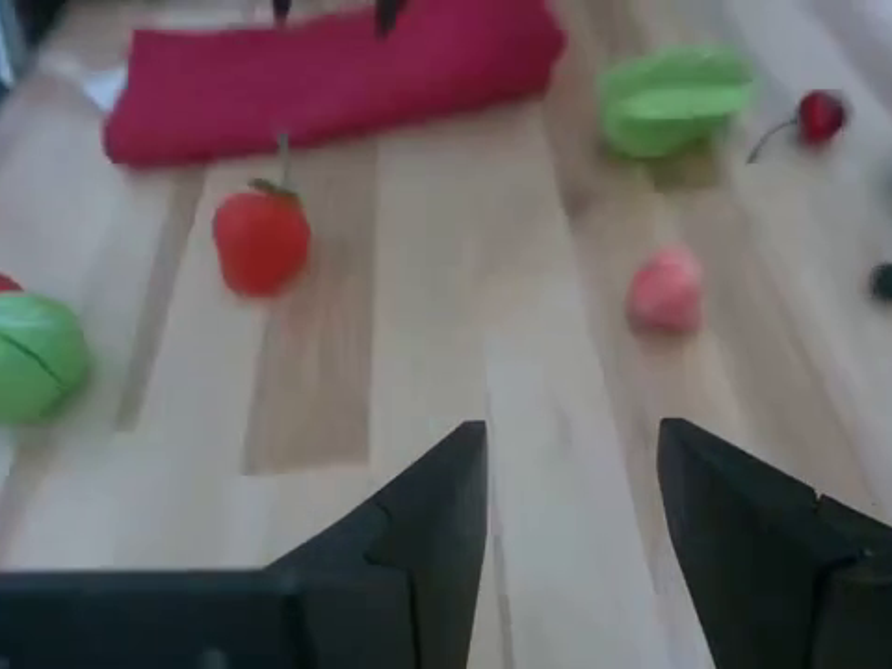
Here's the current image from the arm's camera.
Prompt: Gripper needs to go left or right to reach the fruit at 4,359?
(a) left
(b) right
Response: a

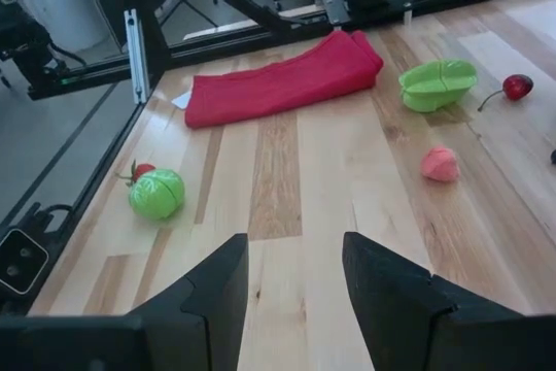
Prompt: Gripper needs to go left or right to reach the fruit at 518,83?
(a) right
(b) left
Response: a

